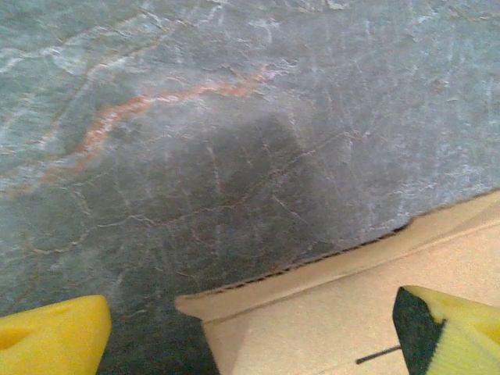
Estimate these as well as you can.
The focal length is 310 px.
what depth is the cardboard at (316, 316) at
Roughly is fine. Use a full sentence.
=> The depth of the cardboard is 0.19 meters.
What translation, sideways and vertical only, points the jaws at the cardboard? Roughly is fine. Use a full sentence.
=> For the TCP to aim directly at the cardboard, the required in-plane correction is 0.04 meters to the right and 0.08 meters down.
